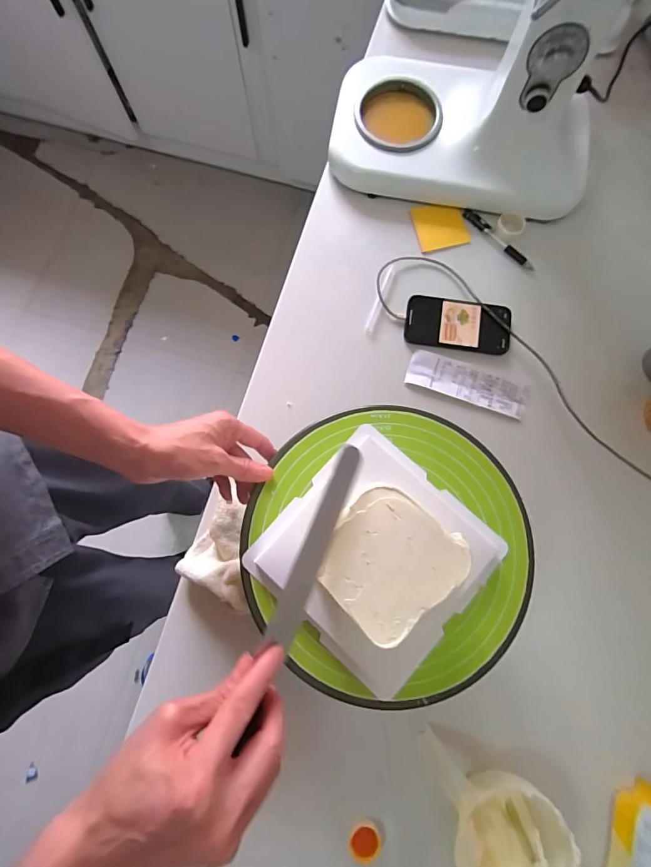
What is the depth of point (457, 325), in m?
0.596
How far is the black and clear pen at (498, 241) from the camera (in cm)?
62.9
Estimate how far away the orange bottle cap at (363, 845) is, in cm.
46.5
